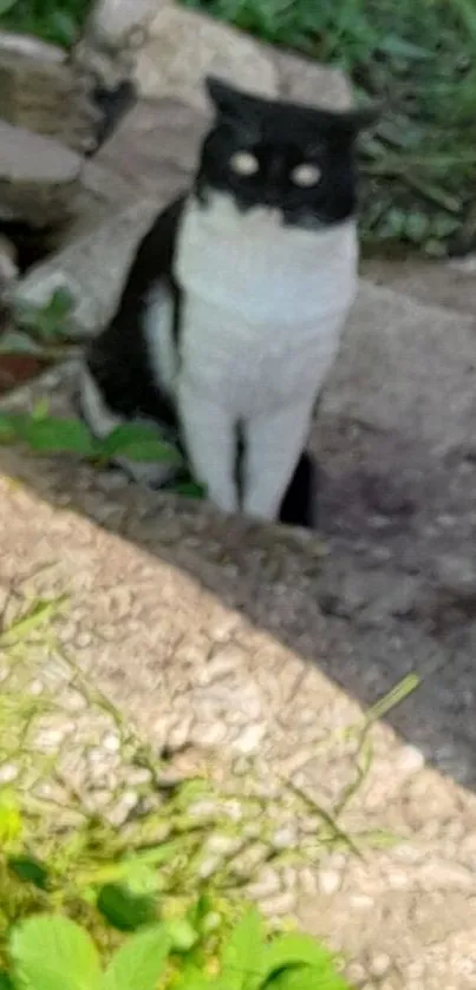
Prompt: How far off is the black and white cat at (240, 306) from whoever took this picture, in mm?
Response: It's roughly 1482 mm from the lens.

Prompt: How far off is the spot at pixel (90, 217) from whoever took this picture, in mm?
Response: It's roughly 2046 mm from the lens.

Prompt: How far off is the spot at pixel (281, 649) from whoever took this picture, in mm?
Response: It's roughly 1307 mm from the lens.

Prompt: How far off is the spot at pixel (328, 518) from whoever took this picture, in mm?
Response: It's roughly 1739 mm from the lens.

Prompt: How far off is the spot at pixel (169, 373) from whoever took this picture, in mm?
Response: It's roughly 1596 mm from the lens.

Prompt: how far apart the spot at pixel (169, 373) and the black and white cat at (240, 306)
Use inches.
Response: Looks like 5.3 in.

